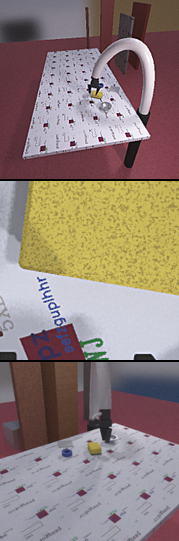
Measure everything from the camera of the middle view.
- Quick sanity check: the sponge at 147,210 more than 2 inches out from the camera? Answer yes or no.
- yes
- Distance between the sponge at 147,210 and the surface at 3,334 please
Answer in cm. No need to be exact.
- ~10 centimeters
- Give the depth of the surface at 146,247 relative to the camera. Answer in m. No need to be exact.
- ~0.13 meters
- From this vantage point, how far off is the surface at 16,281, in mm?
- ~164 millimeters
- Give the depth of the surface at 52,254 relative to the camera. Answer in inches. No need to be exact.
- ~5 inches
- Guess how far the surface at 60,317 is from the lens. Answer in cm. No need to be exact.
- ~17 centimeters
